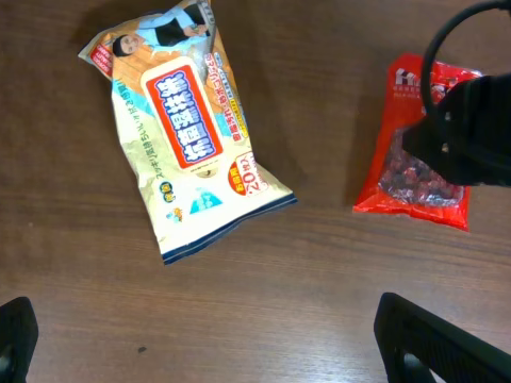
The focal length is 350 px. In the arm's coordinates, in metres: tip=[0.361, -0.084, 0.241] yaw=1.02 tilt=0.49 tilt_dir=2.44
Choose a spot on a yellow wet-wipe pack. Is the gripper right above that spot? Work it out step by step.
Yellow wet-wipe pack: at (205, 186)
Where the gripper would land: (187, 234)
Error right in the picture ≈ 0.016 m
Error up in the picture ≈ 0.045 m
Picture right, in the arm's axes = (cos(yaw), sin(yaw)) = (cos(1.02), sin(1.02)) = (0.523, 0.852)
Picture up, in the arm's axes = (-sin(yaw), cos(yaw)) = (-0.852, 0.523)
Move = error right · picture right + error up · picture up = 0.016 · (0.523, 0.852) + 0.045 · (-0.852, 0.523) = (-0.030, 0.037) m
Target = tip + move = (0.361, -0.084) + (-0.030, 0.037) = (0.331, -0.047) m
Distance to move = √((-0.030)² + 0.037²) = 0.048 m
Lined up (within 0.02 m)? 0.048 ≥ 0.02, so no
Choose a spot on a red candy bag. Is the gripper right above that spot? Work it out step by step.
Red candy bag: at (407, 189)
Where the gripper would land: (187, 234)
Error right in the picture ≈ 0.201 m
Error up in the picture ≈ 0.045 m
Picture right, in the arm's axes = (cos(yaw), sin(yaw)) = (cos(1.02), sin(1.02)) = (0.523, 0.852)
Picture up, in the arm's axes = (-sin(yaw), cos(yaw)) = (-0.852, 0.523)
Move = error right · picture right + error up · picture up = 0.201 · (0.523, 0.852) + 0.045 · (-0.852, 0.523) = (0.067, 0.195) m
Target = tip + move = (0.361, -0.084) + (0.067, 0.195) = (0.428, 0.111) m
Distance to move = √(0.067² + 0.195²) = 0.206 m
Lined up (within 0.02 m)? 0.206 ≥ 0.02, so no
